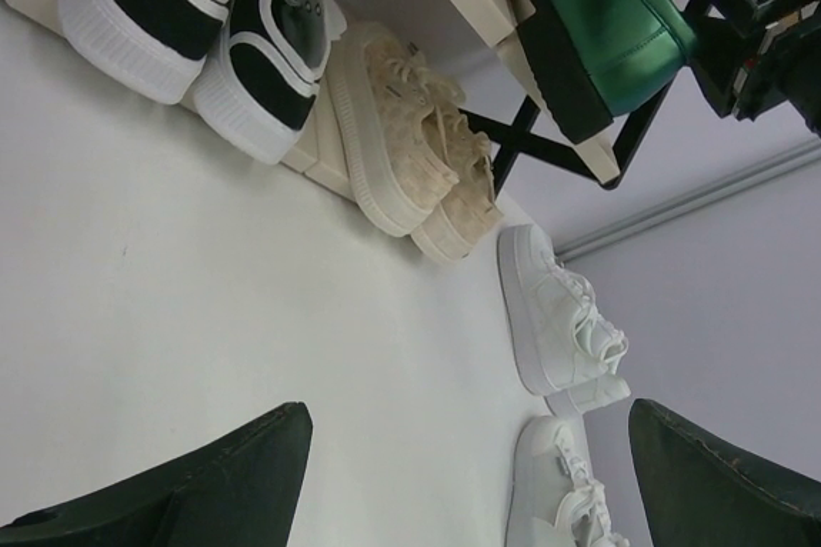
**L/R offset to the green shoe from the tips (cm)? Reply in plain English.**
It's 9.1 centimetres to the right.

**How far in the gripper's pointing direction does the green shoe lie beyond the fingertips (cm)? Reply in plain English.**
Approximately 31.6 centimetres.

